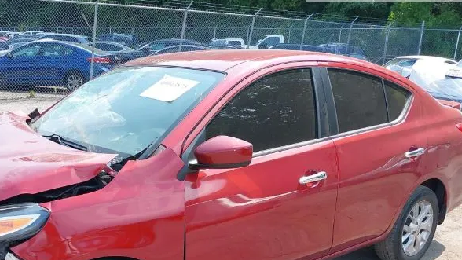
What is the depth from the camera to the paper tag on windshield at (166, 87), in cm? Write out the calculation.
Edges: (140, 95), (199, 82)
True size across the line of sight ≈ 38.5 cm
Size in pixels = √((199 − 140)² + (95 − 82)²) = 60 px
Focal length ≈ 570 px
Distance from the camera = focal length × true size / size in pixels = 570 × 38.5 / 60 = 365.8 cm
